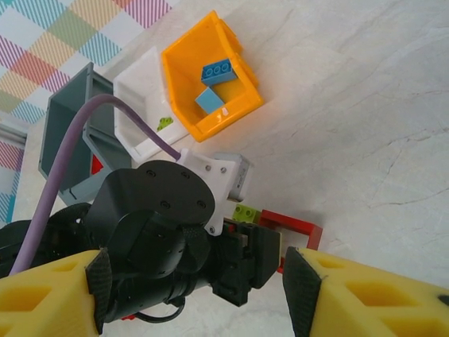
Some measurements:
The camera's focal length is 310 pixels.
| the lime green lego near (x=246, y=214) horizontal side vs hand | right |
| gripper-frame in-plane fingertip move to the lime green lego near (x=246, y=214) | 7 cm to the right / 18 cm down |
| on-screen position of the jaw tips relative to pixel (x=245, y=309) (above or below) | above |
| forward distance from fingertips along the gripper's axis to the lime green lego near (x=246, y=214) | 25 cm |
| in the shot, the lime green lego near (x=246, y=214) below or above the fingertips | above |
